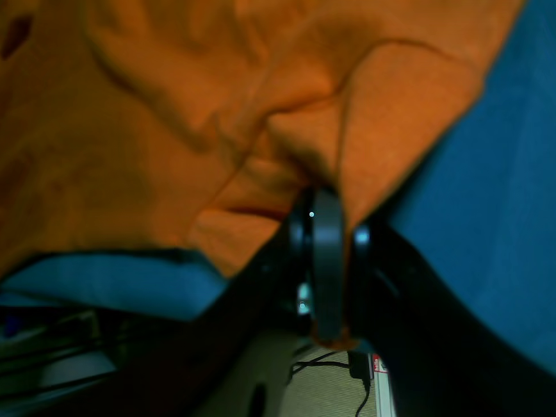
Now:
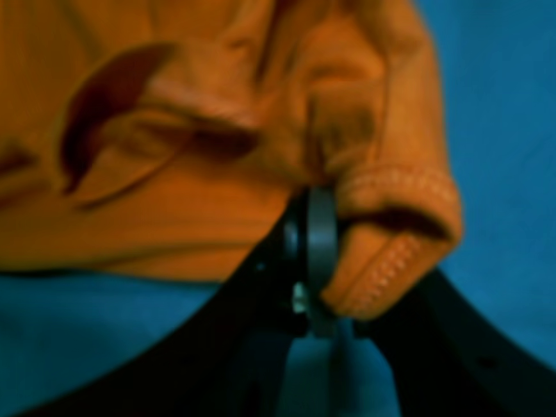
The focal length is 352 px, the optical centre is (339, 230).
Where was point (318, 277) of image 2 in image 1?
moved
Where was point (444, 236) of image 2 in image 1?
moved
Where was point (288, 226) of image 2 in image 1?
on the gripper
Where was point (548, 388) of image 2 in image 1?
on the gripper
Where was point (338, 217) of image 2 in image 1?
moved
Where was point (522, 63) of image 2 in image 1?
out of view
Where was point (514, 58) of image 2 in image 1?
out of view
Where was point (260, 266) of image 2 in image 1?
on the gripper
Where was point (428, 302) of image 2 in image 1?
on the gripper
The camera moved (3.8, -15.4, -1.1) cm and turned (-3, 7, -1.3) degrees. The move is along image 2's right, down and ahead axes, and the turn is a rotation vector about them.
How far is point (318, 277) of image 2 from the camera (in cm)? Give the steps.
Match in image 1: it moved, so can't triangulate
Depth by eye ≈ 8.8 cm
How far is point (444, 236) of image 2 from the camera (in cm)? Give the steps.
Match in image 1: it moved, so can't triangulate
Depth by eye ≈ 8.4 cm
